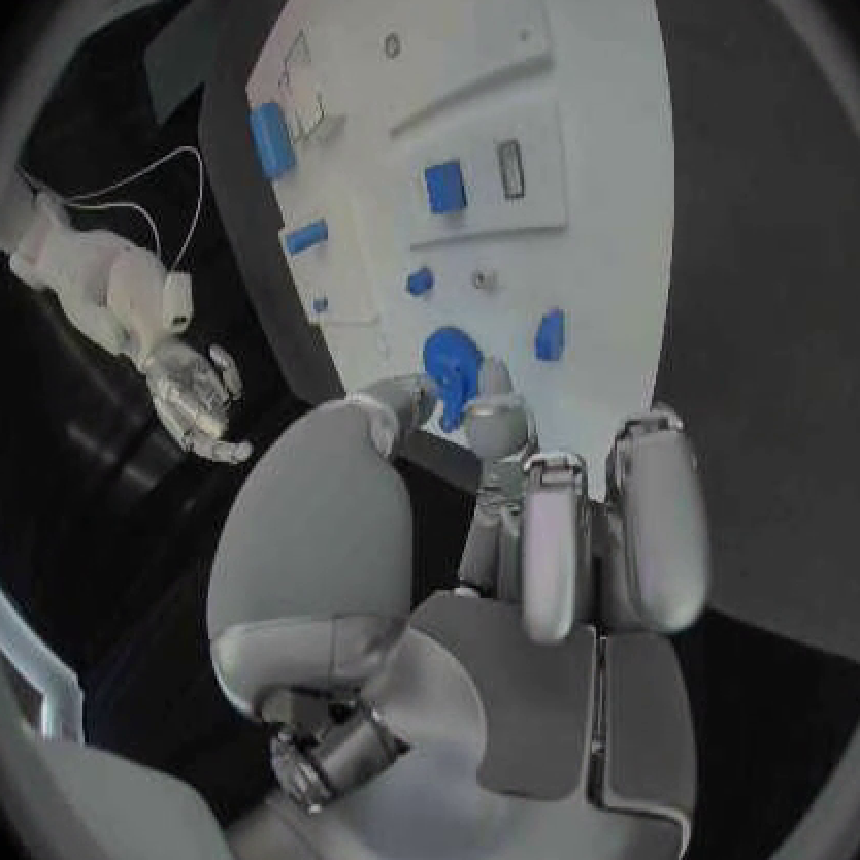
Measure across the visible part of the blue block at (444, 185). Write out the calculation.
Actual size ≈ 2.3 cm
Edge pixels: (441, 163), (449, 211)
Size in pixels = √((449 − 441)² + (211 − 163)²) = 49 px
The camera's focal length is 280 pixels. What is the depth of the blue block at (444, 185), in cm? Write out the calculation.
Depth = focal length × actual size ÷ size in pixels = 280 × 2.3 ÷ 49 = 13.1 cm
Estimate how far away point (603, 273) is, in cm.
12.4
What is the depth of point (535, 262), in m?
0.146
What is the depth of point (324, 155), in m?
0.185
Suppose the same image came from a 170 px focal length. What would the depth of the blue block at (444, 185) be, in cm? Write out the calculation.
Depth = focal length × actual size ÷ size in pixels = 170 × 2.3 ÷ 49 = 8.0 cm
